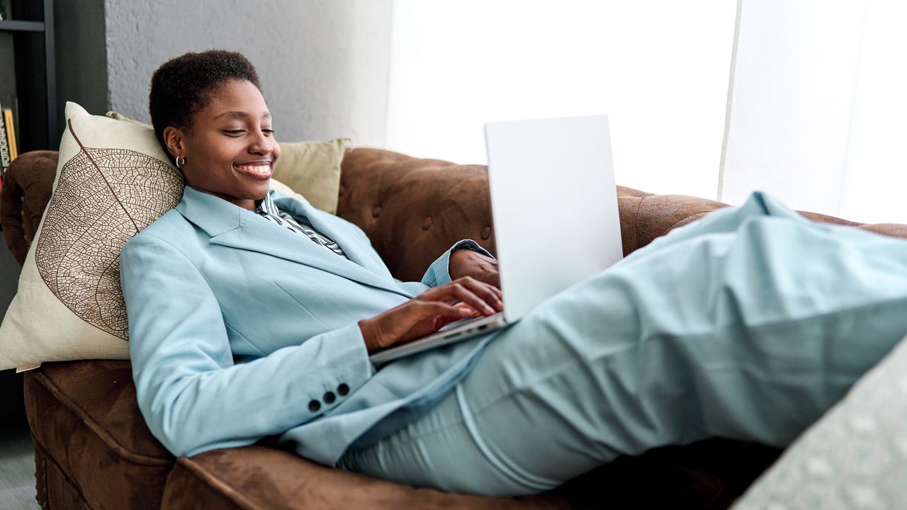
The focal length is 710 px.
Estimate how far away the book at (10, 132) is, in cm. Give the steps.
Edge pixels: (4, 107), (12, 160)
Physical size: about 15.1 cm
Size in pixels = sqrt((12 - 4)^2 + (160 - 107)^2) = 54 px
Depth = focal length * physical size / size in pixels = 710 * 15.1 / 54 = 198.5 cm
